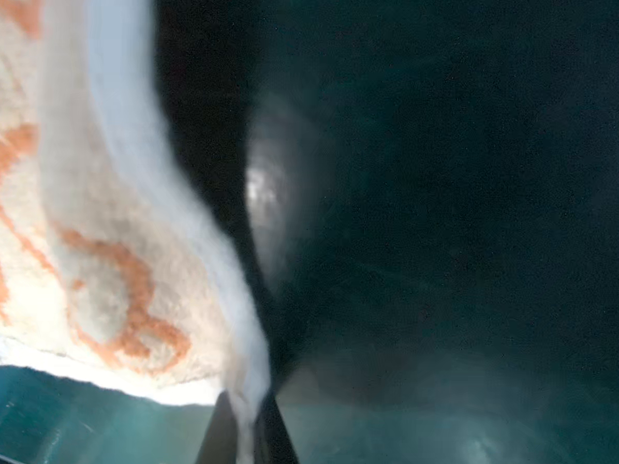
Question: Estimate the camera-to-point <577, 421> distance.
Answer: 7.6 cm.

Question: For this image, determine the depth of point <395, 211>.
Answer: 5.4 cm.

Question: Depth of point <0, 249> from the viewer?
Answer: 7.6 cm.

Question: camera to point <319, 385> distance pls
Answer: 8.6 cm.

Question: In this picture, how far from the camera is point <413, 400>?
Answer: 8.2 cm.

